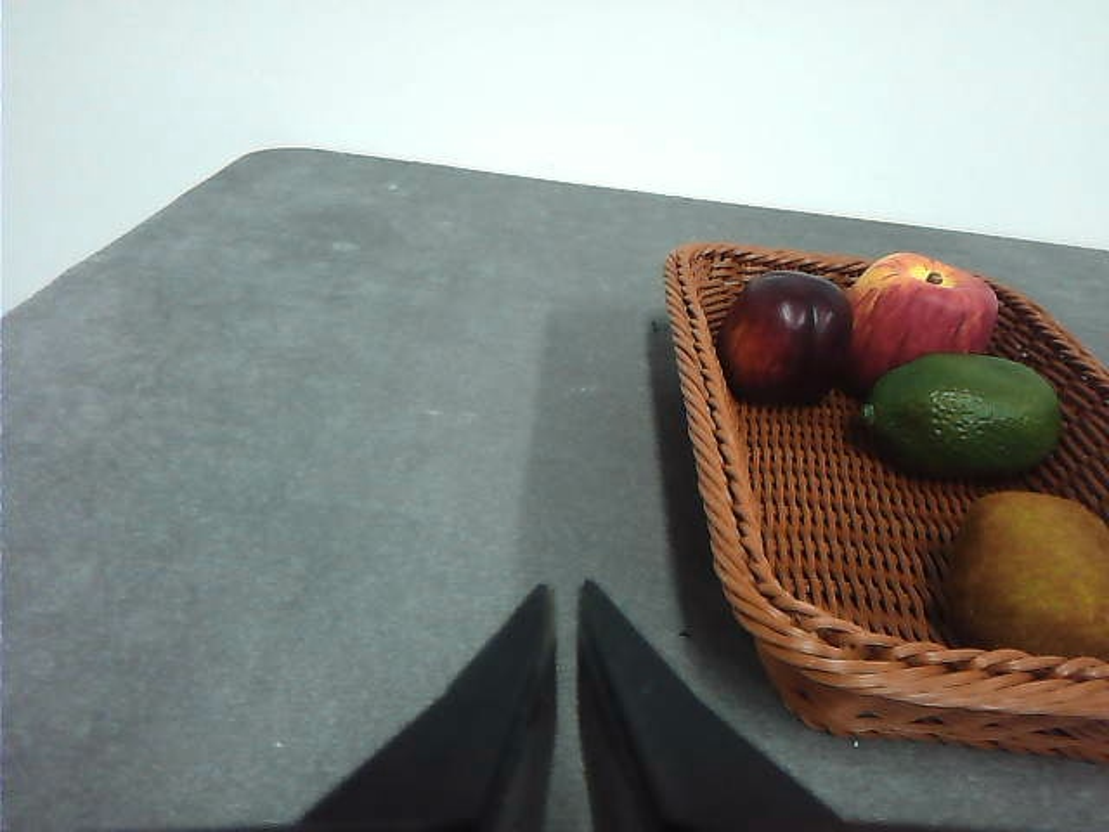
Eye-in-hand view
Is the green fruit seen at [964, 413] more than 9 centimeters wide, edge to edge? (yes/no)
=> No.
If you measured straight from the yellowish fruit seen at [1030, 571] to the wicker basket seen at [765, 571] with a ruler, what would you get?
=> That's roughly 9.6 centimeters.
Can you tell how far the yellowish fruit seen at [1030, 571] is from the camera?
=> I'd estimate 24.6 centimeters.
What is the distance between the green fruit seen at [964, 413] and the apple seen at [920, 309], measured point to point?
=> Around 6.2 centimeters.
